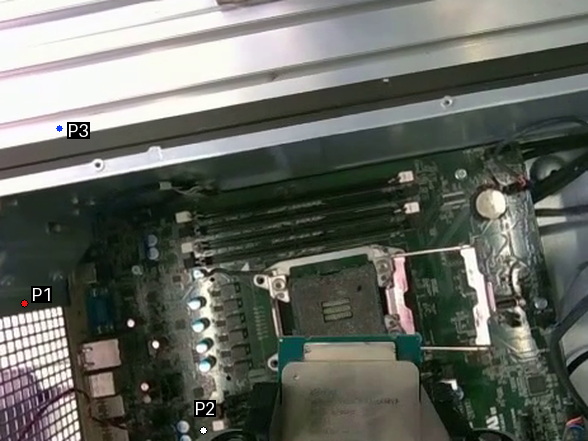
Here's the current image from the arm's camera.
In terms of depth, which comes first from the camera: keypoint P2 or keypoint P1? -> It looks like keypoint P1 is nearer.
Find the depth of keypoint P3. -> Somewhere near 37.9 cm.
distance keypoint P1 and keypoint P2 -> I get 14.0 cm.
